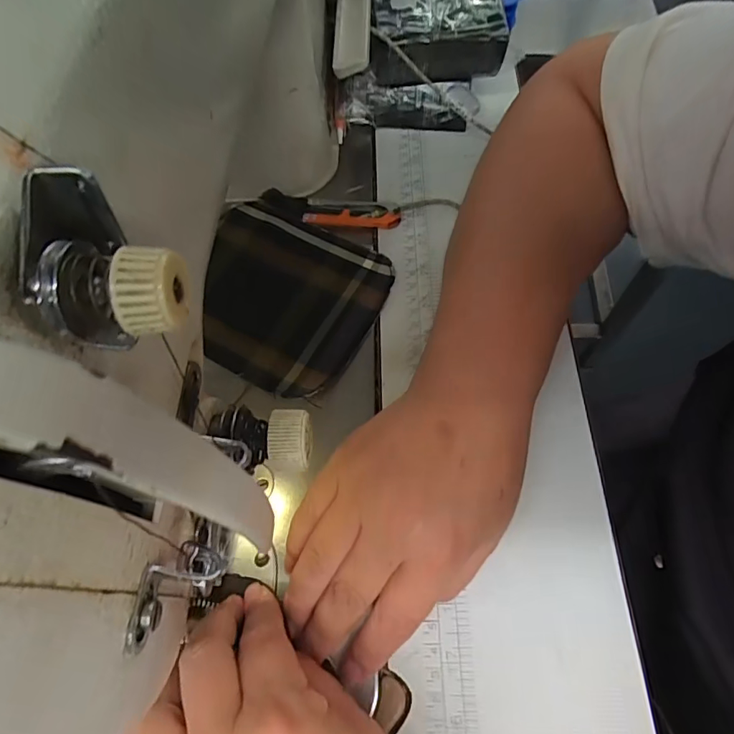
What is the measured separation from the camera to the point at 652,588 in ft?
1.203

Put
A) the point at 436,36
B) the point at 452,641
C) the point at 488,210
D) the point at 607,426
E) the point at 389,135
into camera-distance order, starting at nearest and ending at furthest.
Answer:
1. the point at 452,641
2. the point at 488,210
3. the point at 436,36
4. the point at 389,135
5. the point at 607,426

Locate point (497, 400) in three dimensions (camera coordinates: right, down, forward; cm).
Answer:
(6.2, 1.6, 24.0)

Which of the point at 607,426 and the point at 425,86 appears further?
the point at 607,426

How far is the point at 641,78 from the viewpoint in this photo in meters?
0.256

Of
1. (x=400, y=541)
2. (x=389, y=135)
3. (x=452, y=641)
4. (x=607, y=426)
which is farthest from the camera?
(x=607, y=426)

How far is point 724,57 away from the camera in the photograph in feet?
0.762

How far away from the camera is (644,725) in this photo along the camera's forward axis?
22.2 cm

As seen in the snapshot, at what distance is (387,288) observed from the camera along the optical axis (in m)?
0.327

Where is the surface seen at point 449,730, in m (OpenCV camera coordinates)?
(0.037, 0.164, 0.227)

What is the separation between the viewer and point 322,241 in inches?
13.54

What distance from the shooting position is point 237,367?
31.1 cm

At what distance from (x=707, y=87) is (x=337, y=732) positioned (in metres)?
0.317

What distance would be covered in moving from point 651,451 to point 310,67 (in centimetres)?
37.4

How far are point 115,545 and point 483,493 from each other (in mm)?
151

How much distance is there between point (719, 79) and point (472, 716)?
31.4cm

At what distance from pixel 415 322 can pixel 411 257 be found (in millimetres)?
51

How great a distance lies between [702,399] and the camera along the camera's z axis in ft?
1.007

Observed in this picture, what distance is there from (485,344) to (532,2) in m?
0.779

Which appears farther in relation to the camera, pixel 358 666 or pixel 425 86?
pixel 425 86

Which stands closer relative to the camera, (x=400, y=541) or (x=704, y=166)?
(x=400, y=541)

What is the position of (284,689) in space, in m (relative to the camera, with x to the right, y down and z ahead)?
(-0.030, 0.117, 0.182)

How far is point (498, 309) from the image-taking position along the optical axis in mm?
261
